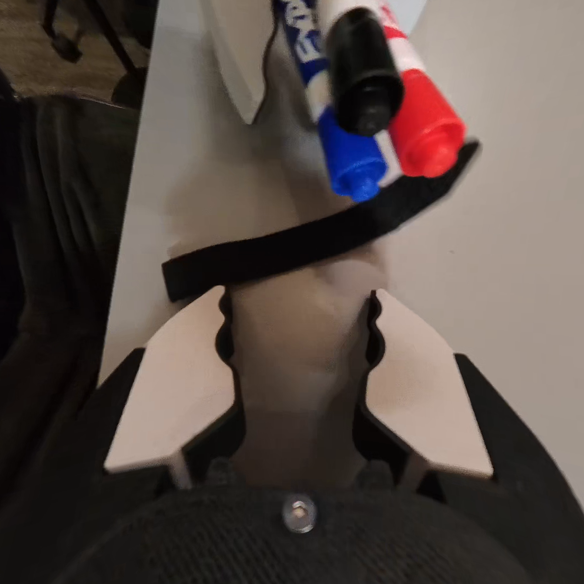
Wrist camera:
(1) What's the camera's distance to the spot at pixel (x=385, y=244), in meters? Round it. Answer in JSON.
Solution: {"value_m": 0.15}
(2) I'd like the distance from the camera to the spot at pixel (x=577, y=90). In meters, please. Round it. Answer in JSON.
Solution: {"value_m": 0.17}
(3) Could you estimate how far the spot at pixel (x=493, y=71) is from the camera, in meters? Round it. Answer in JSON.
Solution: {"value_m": 0.17}
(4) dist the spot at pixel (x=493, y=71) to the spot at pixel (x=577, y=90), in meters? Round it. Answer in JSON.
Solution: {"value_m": 0.05}
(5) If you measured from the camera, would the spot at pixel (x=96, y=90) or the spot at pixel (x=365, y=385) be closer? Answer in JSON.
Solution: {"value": "spot at pixel (x=365, y=385)"}
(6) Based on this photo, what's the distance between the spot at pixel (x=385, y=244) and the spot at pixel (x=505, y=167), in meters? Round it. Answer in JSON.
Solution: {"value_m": 0.08}
